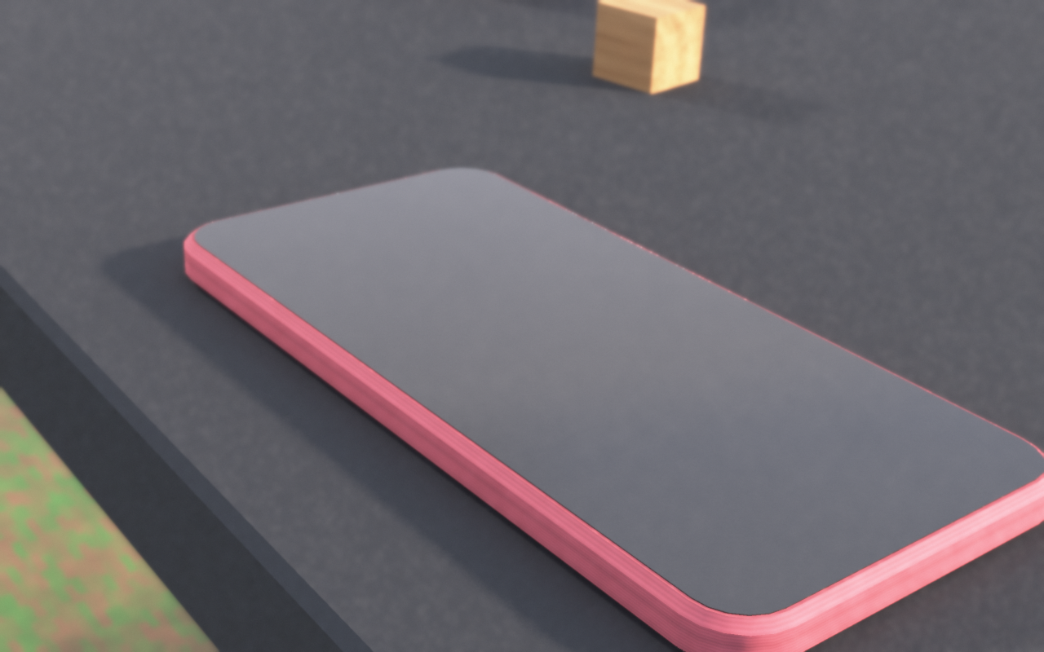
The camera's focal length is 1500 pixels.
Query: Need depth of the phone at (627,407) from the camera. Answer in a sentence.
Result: From the lens, the phone at (627,407) is about 233 millimetres away.
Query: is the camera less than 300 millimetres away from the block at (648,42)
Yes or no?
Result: No.
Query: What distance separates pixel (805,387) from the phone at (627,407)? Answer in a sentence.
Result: A string stretched from pixel (805,387) to the phone at (627,407) would measure 30 millimetres.
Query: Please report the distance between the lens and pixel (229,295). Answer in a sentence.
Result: Pixel (229,295) sits 272 millimetres from the camera.
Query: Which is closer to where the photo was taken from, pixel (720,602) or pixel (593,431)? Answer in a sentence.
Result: The nearer to the camera, of pixel (720,602) and pixel (593,431), is pixel (720,602).
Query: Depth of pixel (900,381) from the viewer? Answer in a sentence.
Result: The z-distance from the camera to pixel (900,381) is 245 millimetres.
